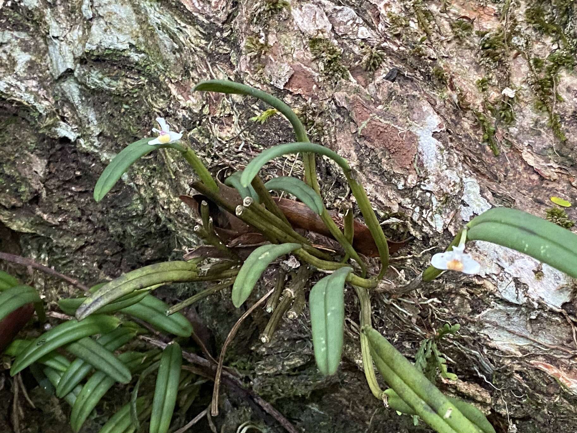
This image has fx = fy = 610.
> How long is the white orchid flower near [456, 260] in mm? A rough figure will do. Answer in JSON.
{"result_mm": 14}
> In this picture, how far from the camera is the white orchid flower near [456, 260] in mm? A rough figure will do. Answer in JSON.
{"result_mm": 175}
